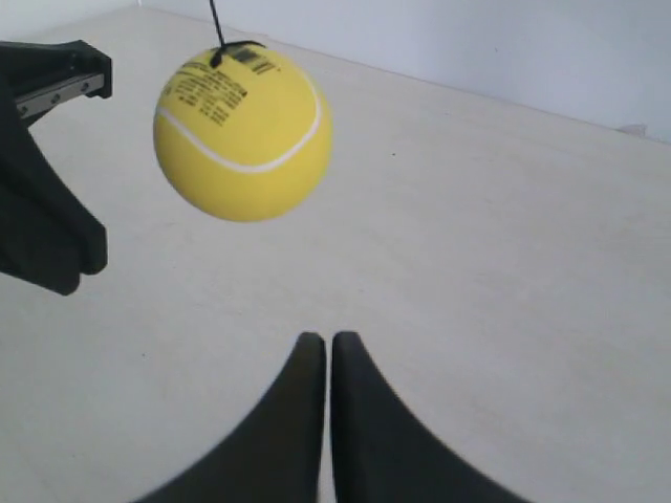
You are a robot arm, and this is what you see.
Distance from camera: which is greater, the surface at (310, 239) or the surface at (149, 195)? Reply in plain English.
As for the surface at (310, 239) and the surface at (149, 195), the farther away is the surface at (149, 195).
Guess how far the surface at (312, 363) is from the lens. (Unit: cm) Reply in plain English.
From the lens, the surface at (312, 363) is about 9.9 cm away.
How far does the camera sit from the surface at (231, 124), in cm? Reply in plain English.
Relative to the camera, the surface at (231, 124) sits at a depth of 13.7 cm.
